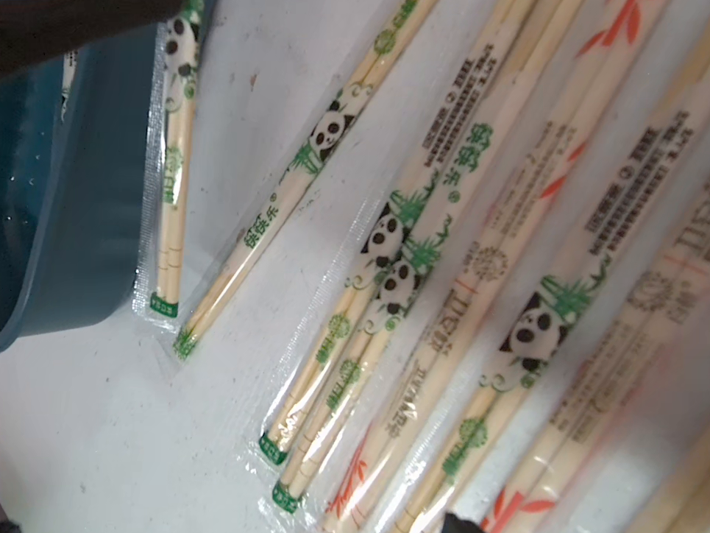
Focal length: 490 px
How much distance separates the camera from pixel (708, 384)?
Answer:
Roughly 14.0 centimetres from the viewpoint.
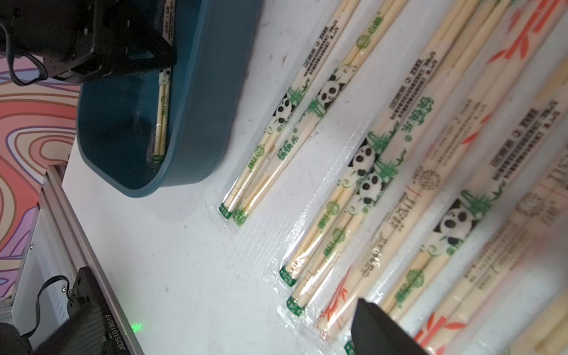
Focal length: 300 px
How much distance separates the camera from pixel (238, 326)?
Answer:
Roughly 23.3 centimetres from the viewpoint.
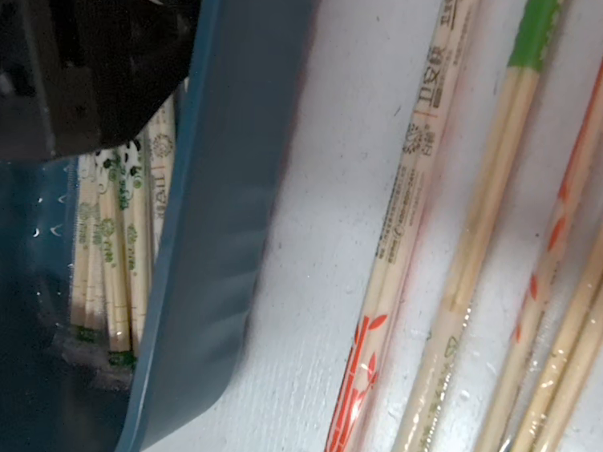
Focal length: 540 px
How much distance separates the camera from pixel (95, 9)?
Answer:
Roughly 14.5 centimetres from the viewpoint.
